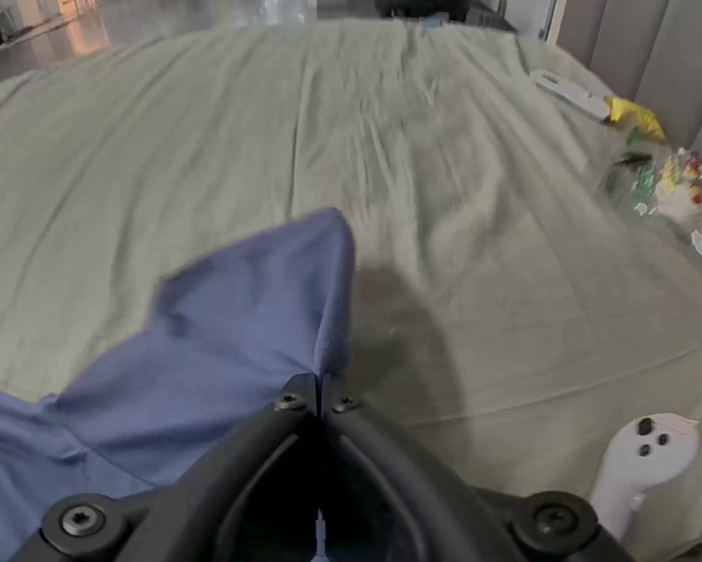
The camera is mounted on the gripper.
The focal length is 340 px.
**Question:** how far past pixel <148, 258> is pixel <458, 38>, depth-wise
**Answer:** 320 millimeters

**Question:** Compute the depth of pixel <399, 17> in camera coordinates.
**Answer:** 1908 millimeters

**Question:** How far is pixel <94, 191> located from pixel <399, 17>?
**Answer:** 2465 millimeters

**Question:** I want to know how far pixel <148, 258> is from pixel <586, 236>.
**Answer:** 386 millimeters

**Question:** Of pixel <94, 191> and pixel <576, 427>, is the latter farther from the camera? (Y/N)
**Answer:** N

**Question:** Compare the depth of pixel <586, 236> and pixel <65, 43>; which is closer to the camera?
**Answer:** Pixel <586, 236>

